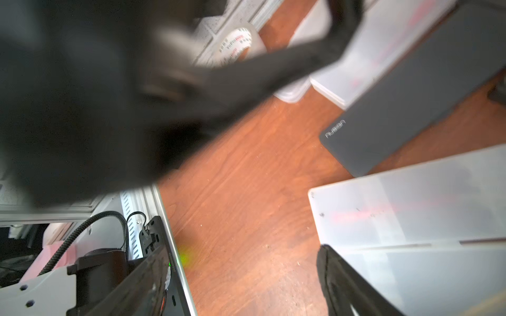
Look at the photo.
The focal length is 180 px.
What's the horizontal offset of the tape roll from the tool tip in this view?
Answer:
Left by 9 millimetres
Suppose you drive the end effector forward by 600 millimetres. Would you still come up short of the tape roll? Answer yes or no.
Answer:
No
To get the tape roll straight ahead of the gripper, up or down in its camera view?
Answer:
Up
